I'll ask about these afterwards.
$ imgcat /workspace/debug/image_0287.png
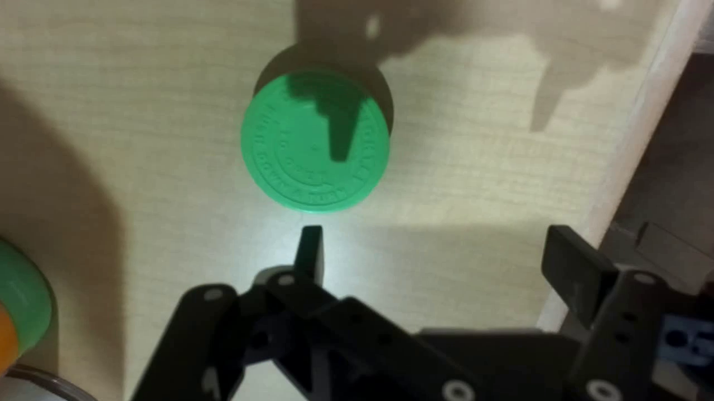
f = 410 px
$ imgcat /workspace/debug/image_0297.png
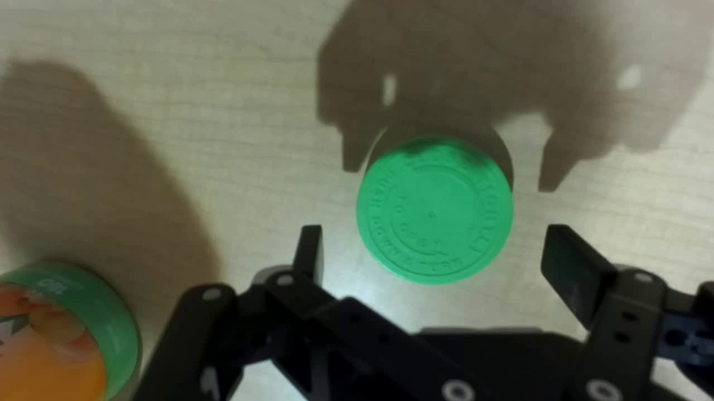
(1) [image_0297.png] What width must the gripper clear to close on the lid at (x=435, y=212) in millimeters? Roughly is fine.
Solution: 70 mm.
